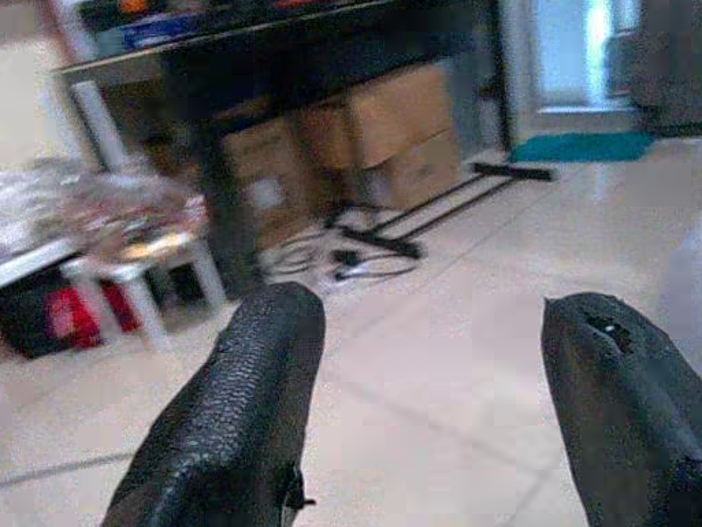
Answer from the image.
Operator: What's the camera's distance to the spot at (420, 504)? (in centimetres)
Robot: Roughly 83.3 centimeters.
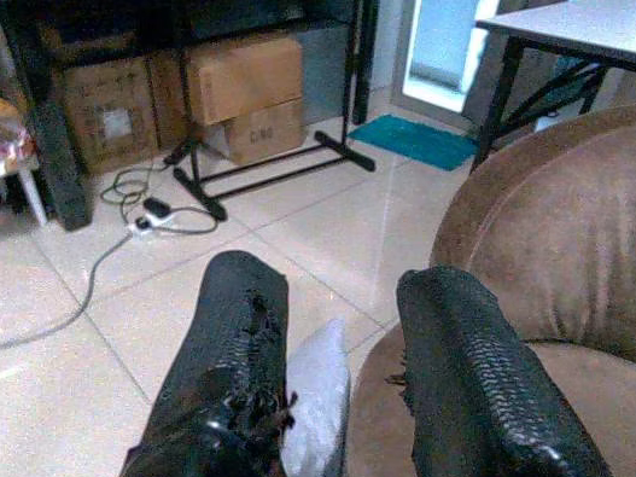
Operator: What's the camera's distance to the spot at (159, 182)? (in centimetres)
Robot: Roughly 175.3 centimeters.
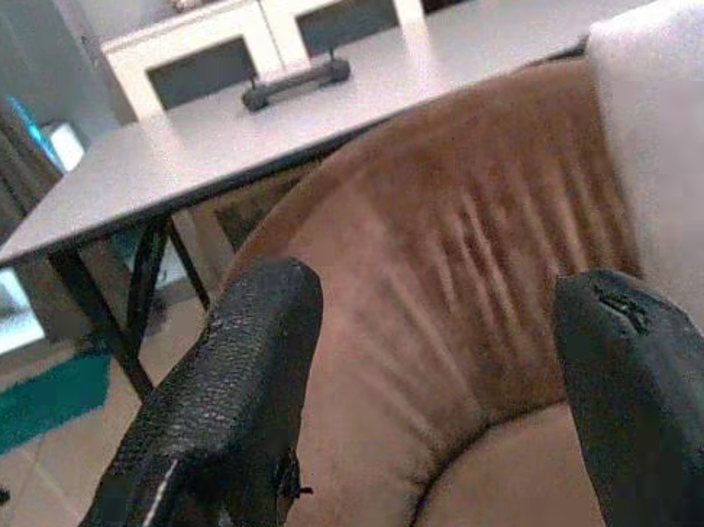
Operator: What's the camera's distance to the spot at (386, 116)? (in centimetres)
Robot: Roughly 76.2 centimeters.
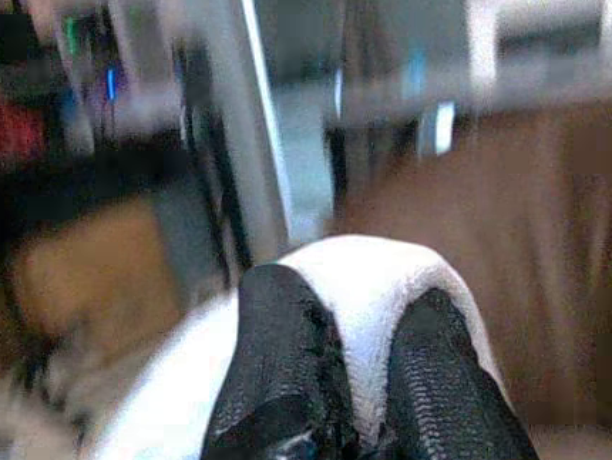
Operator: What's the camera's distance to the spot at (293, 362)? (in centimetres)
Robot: Roughly 6.6 centimeters.
